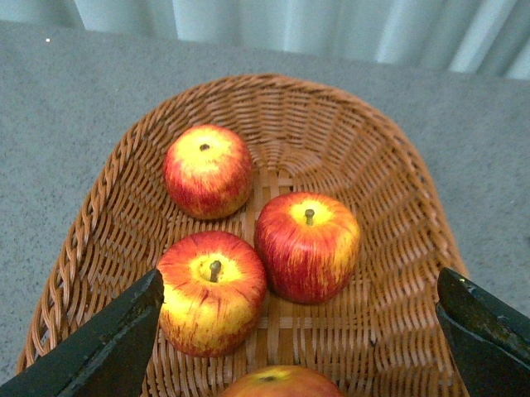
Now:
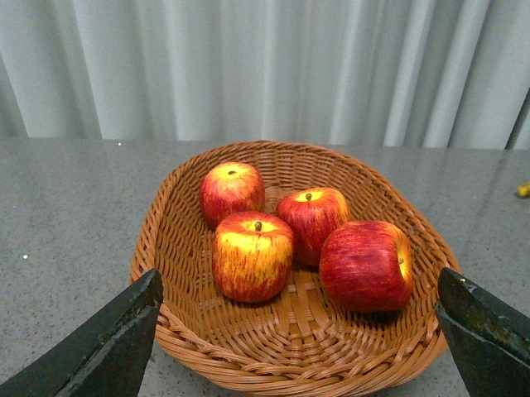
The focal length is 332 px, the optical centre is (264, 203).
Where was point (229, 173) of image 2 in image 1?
[201, 148]
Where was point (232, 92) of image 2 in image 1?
out of view
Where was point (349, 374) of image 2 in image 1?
out of view
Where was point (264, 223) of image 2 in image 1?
[226, 262]
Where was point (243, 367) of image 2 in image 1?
out of view
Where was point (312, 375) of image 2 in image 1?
out of view
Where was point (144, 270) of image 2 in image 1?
[46, 331]
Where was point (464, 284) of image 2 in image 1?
on the gripper
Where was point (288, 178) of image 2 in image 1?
[298, 132]
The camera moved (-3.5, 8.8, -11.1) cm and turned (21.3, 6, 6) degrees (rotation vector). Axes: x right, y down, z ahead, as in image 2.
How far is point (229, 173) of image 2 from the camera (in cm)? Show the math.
Same point in image 1: (201, 148)
Lens distortion: small
Without the rotation = (201, 148) rotated by (-21.3, -6, -6) degrees = (164, 282)
Shift in y = 282 - 173 = 109 px
Pixels from centre = 282 - 203 = 79 px
Depth = (focal length × move down - pixels from centre × move ahead) / shift = (332 × 8.8 - 79 × (-11.1)) / 109 = (2921.6 - (-876.9)) / 109 = 3798.5 / 109 = 34.8 cm
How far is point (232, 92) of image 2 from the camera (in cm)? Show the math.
Same point in image 1: out of view, so can't triangulate
Estimated depth ≈ 64.2 cm
